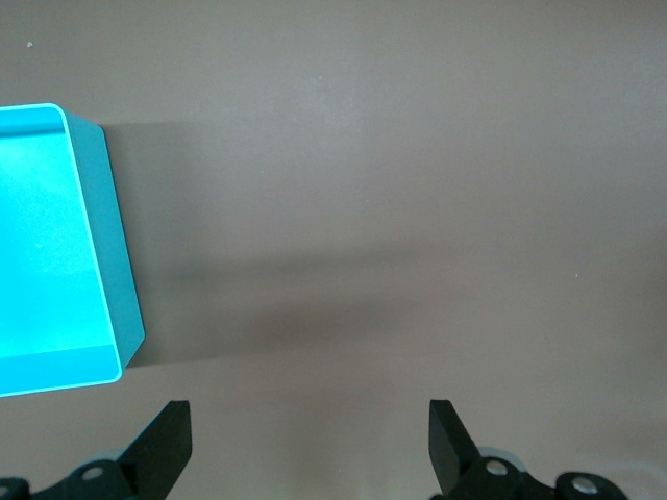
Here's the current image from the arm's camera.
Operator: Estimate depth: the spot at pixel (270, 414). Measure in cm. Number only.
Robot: 62.2
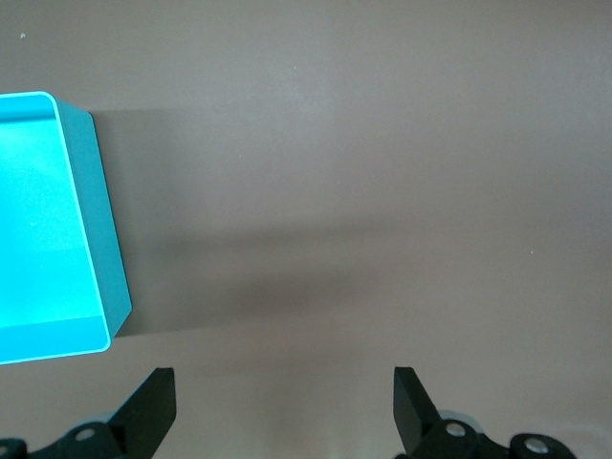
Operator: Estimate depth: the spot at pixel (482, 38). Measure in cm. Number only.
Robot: 52.4
